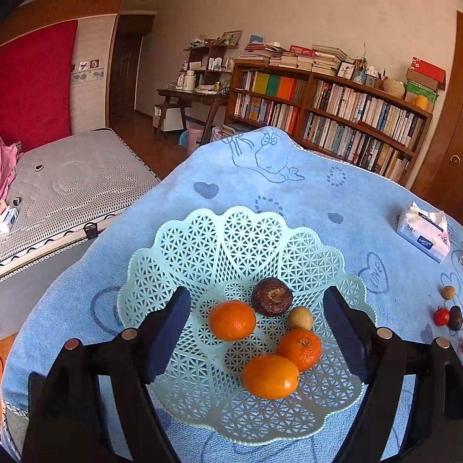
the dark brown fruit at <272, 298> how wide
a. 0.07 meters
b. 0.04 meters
b. 0.04 meters
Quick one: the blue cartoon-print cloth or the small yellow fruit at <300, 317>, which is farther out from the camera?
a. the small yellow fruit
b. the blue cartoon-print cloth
b. the blue cartoon-print cloth
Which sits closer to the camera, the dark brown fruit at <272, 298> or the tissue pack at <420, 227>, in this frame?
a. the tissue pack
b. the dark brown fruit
b. the dark brown fruit
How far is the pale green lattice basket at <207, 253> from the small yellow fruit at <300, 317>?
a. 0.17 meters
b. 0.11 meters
b. 0.11 meters
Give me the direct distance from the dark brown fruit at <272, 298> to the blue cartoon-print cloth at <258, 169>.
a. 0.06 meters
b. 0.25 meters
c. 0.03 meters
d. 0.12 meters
b. 0.25 meters
